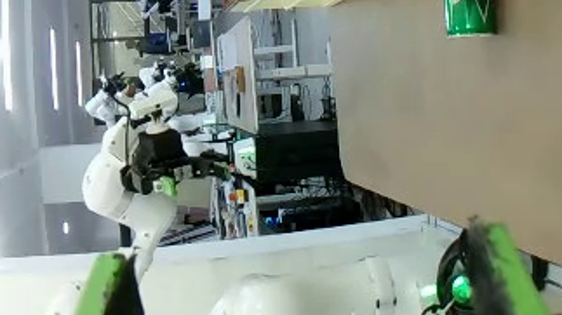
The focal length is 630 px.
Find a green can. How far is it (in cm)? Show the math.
Pixel: (470, 16)
Endpoints: (444, 15), (496, 10)
Apparent span = √((496 − 444)² + (15 − 10)²) = 52 px
Physical span ≈ 5.5 cm
Depth = focal length × physical span ÷ apparent span = 630 × 5.5 ÷ 52 = 66.6 cm
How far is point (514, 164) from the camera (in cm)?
62.3
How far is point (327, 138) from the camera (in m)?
3.246
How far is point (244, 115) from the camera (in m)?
3.048
